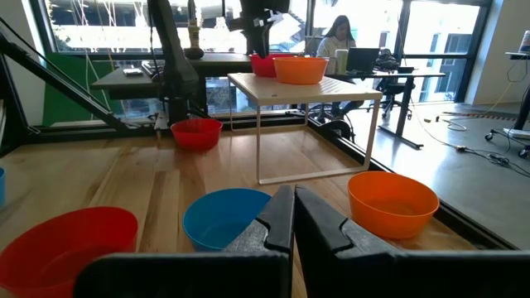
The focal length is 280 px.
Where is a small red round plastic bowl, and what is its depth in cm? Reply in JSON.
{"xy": [199, 136], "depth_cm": 59.9}
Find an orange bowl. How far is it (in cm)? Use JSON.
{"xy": [394, 204], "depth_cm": 41.7}
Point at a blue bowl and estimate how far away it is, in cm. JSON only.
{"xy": [221, 213], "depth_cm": 37.3}
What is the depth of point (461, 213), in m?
0.39
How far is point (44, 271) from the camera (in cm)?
29.3
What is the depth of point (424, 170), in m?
2.25
